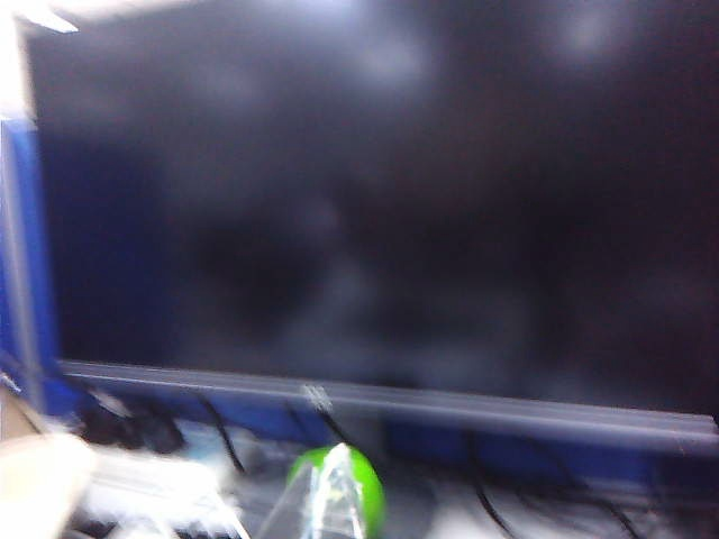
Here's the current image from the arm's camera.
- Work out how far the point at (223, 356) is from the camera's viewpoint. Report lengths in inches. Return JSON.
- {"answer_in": 19.2}
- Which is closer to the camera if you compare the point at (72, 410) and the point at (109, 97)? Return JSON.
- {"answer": "point at (109, 97)"}
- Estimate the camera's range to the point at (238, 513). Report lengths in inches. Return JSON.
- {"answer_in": 19.8}
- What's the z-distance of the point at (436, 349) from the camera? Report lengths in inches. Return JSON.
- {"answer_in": 16.5}
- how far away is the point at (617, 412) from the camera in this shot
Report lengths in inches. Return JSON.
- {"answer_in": 15.0}
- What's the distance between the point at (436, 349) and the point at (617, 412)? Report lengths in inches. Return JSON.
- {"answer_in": 5.5}
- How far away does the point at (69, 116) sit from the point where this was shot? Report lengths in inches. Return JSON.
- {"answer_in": 19.6}
